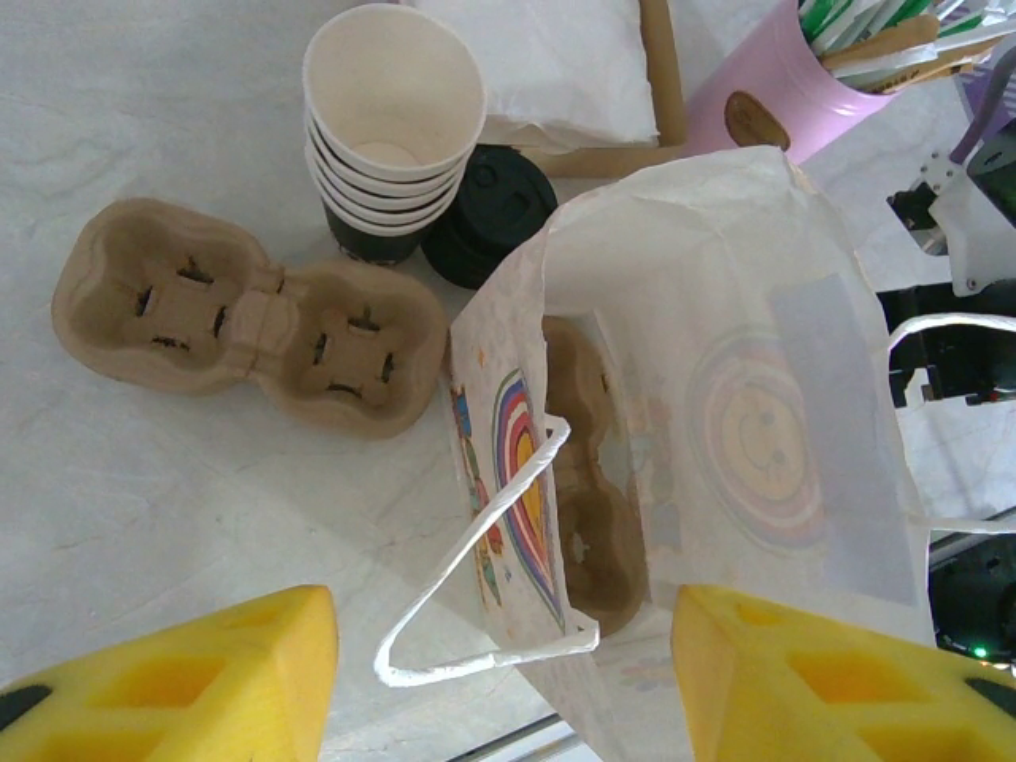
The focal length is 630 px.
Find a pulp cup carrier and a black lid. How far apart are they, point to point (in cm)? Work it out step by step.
Pulp cup carrier: pixel (588, 475), depth ≈ 42.5 cm
Black lid: pixel (496, 205), depth ≈ 41.7 cm
Offset in the image plane ≈ 19.2 cm
Depth offset = 42.5 − 41.7 = 0.8 cm
Distance = √(offset in the image plane² + depth offset²) = √(19.2² + 0.8²) = 19.2 cm
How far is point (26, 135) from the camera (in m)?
0.414
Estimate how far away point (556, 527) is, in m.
0.206
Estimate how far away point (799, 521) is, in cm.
28.8
